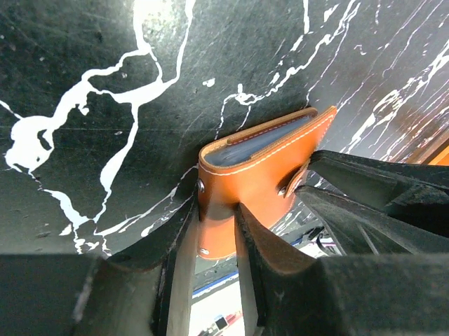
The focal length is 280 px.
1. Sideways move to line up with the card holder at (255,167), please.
1.7cm to the right
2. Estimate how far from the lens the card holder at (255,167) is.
around 11.7cm
